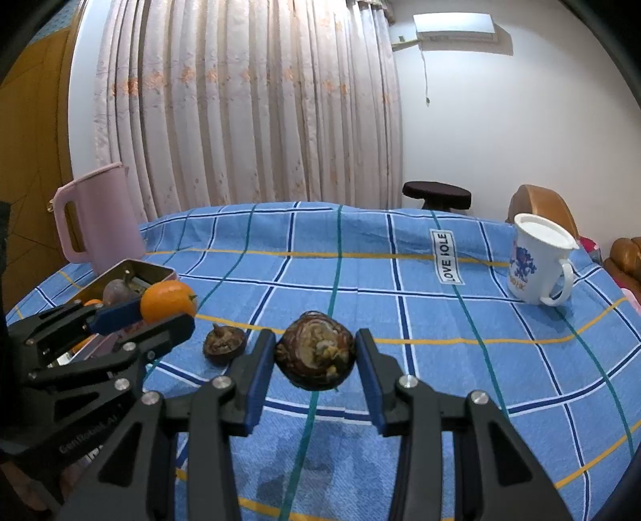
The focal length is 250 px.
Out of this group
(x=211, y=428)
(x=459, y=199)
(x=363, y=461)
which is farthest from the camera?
(x=459, y=199)

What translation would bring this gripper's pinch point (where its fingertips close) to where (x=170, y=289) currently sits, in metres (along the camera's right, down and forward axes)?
(-0.090, -0.027, 0.006)

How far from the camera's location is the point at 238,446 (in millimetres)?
132

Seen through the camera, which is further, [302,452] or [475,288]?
[475,288]

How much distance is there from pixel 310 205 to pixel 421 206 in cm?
226.8

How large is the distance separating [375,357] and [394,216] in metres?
0.304

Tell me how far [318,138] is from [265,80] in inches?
21.15

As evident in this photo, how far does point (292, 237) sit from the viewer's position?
0.383 metres

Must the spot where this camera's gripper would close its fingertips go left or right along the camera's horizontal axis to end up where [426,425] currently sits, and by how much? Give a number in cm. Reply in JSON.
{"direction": "right", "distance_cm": 3.1}

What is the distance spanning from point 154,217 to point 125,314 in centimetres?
100.9

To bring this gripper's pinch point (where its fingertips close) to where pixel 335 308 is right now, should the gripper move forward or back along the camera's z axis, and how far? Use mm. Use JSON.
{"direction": "forward", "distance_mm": 132}

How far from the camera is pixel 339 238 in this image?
362 millimetres

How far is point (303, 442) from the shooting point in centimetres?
13.6

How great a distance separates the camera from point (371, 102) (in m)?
1.678

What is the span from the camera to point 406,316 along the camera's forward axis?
0.239 m

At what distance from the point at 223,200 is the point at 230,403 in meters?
1.270

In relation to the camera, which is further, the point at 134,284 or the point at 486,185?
the point at 486,185

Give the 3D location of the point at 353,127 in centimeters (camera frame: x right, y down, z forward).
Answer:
(31.9, -116.0, 167.0)

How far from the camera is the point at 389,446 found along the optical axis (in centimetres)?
12.6

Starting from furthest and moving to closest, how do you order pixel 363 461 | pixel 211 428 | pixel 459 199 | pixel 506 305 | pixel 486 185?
pixel 486 185, pixel 459 199, pixel 506 305, pixel 363 461, pixel 211 428

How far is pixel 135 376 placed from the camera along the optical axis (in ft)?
0.258

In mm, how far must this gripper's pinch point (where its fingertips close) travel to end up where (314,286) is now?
173

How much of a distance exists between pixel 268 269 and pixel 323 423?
0.235 meters

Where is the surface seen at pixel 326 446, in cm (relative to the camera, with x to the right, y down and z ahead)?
(0.9, 11.2, 13.2)

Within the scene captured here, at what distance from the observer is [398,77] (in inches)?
69.94

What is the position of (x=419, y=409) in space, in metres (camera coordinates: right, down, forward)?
(0.032, 0.041, 0.061)
